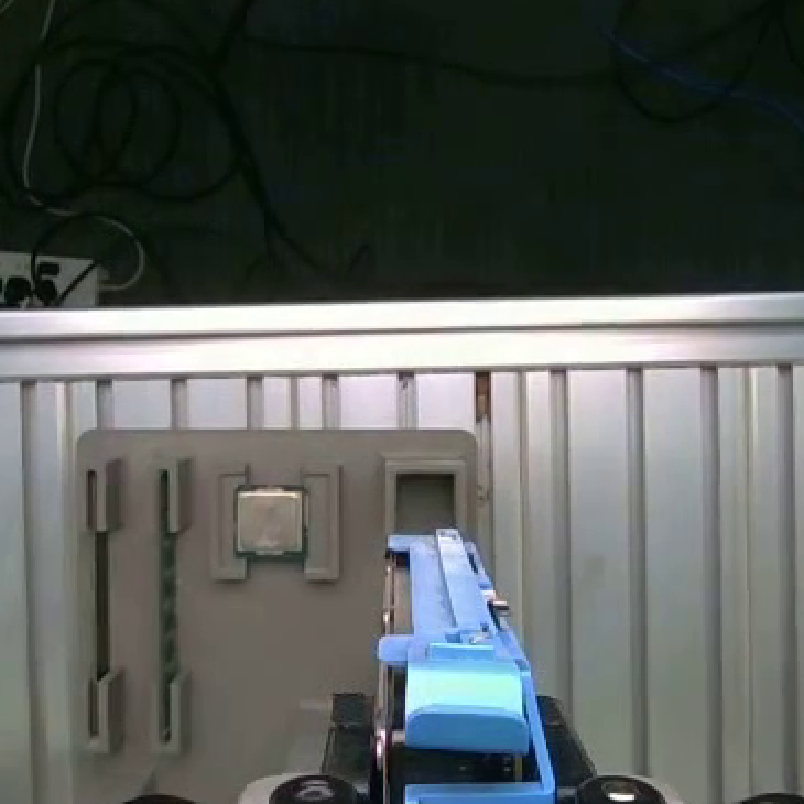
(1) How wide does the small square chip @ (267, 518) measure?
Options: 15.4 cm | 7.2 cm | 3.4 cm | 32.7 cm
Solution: 3.4 cm
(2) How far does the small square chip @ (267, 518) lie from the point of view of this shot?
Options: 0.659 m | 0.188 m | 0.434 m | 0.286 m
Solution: 0.434 m
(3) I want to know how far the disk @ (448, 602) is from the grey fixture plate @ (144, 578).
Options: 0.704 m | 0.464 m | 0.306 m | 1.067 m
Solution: 0.306 m
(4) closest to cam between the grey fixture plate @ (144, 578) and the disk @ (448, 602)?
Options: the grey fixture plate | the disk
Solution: the disk
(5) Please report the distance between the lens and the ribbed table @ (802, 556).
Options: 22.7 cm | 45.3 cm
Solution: 45.3 cm
